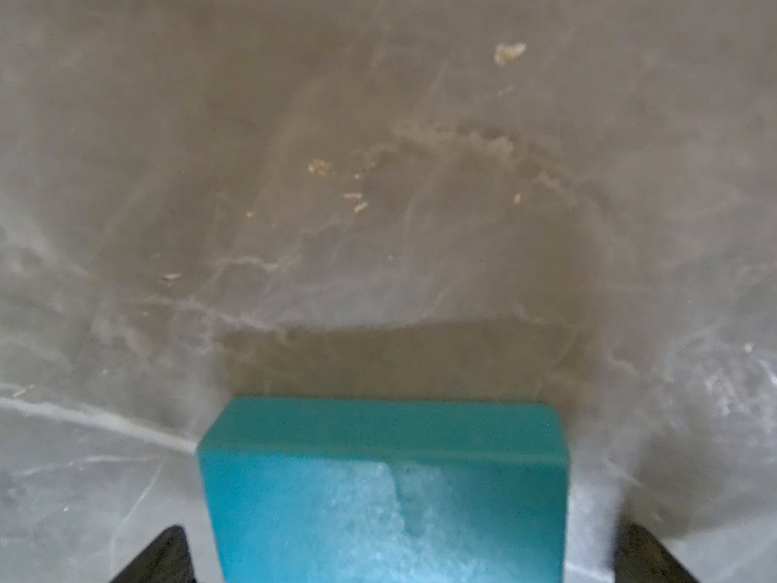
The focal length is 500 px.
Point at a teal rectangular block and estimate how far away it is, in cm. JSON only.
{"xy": [364, 500], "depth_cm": 7.9}
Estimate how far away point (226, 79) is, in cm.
7.9
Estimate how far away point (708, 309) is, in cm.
7.9
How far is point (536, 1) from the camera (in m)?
0.069
